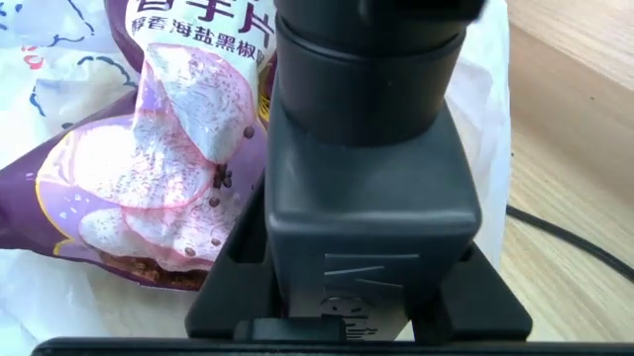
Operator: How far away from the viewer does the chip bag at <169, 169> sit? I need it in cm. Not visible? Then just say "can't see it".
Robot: It's 11.6 cm away.
